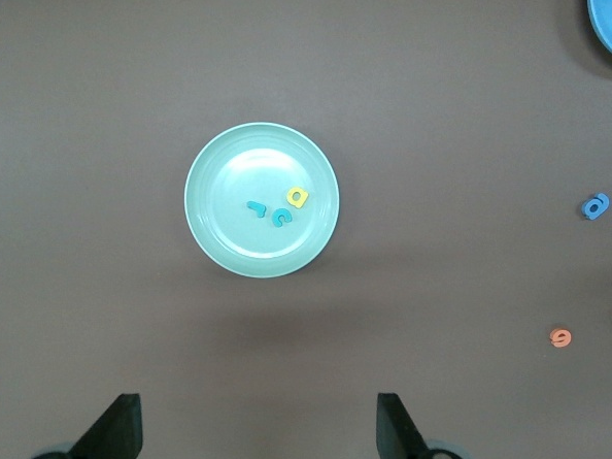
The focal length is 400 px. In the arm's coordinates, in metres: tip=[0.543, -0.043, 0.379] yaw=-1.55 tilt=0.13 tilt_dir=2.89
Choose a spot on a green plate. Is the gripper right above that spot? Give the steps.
Green plate: at (251, 220)
Going straight down, the gripper lands at: (287, 238)
Gap right in the image ≈ -0.046 m
Gap up in the image ≈ 0.025 m
Image right, in the arm's axes = (cos(yaw), sin(yaw)) = (cos(-1.55), sin(-1.55)) = (0.021, -1.000)
Image up, in the arm's axes = (-sin(yaw), cos(yaw)) = (1.000, 0.021)
Move = gap right × image right + gap up × image up = -0.046 × (0.021, -1.000) + 0.025 × (1.000, 0.021) = (0.024, 0.047) m
Goal = tip + move = (0.543, -0.043) + (0.024, 0.047) = (0.567, 0.004) m
Distance to move = √(0.024² + 0.047²) = 0.053 m
Lined up (within 0.02 m)? 0.053 ≥ 0.02, so no
